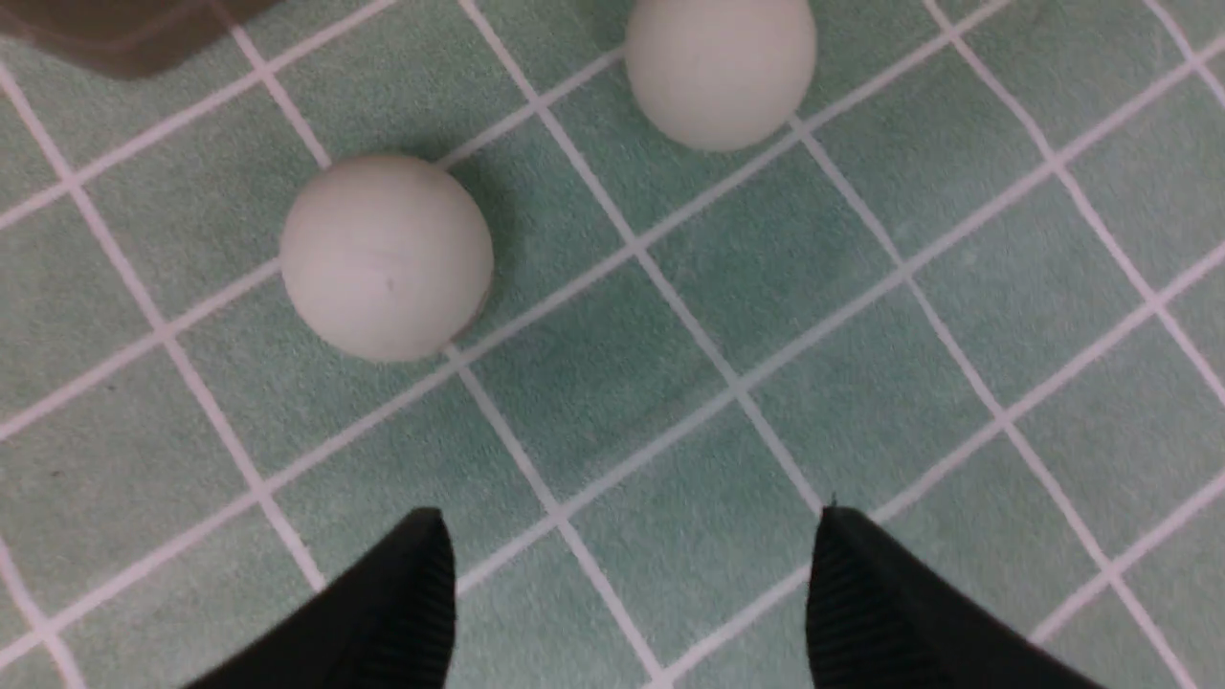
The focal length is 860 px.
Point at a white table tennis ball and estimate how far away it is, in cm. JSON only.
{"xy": [385, 240], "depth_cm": 15.5}
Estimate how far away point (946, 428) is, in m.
0.197
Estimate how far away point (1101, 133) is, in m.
0.220
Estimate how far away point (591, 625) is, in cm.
17.8
